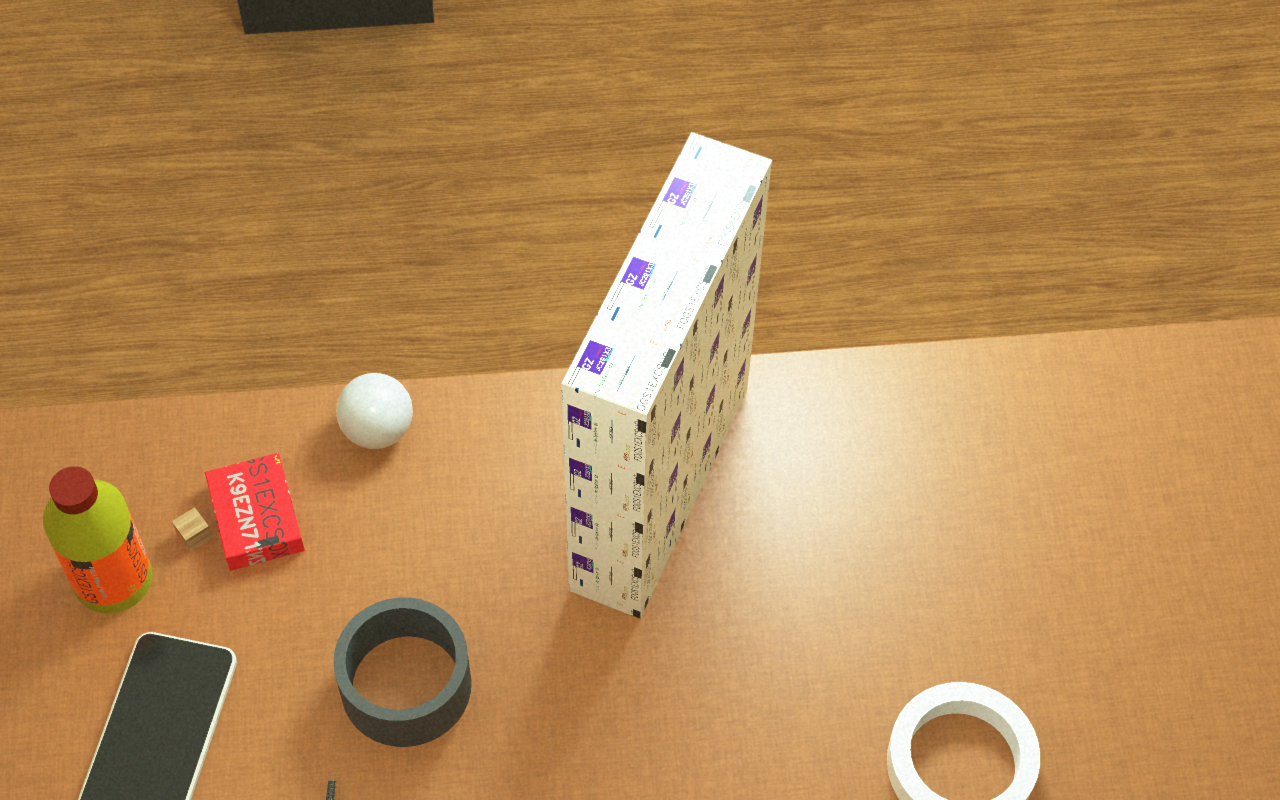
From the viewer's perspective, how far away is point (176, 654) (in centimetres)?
154.3

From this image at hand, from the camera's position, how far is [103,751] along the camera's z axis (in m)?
1.51

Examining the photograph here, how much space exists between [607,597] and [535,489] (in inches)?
4.38

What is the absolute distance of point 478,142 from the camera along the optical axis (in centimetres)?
288.3

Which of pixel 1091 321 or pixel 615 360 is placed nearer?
pixel 615 360

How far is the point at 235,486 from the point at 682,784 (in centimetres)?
39.5

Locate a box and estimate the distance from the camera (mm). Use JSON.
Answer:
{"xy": [662, 373], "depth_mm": 1333}

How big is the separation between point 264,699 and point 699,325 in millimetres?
428

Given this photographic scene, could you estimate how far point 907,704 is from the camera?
4.967 feet

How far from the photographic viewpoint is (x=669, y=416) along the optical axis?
1.39 meters

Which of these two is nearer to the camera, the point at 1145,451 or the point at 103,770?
the point at 103,770

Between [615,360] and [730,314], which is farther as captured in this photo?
[730,314]

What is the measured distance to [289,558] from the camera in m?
1.59

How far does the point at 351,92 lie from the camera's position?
2.92 m

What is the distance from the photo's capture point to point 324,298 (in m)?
2.75

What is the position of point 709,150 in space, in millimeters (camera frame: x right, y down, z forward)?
(45, -163, 1420)

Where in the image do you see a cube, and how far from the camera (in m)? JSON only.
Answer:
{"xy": [192, 529], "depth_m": 1.582}

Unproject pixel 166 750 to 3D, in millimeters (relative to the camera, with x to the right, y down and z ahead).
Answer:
(-328, 243, 1507)

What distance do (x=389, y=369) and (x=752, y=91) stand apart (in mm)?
641
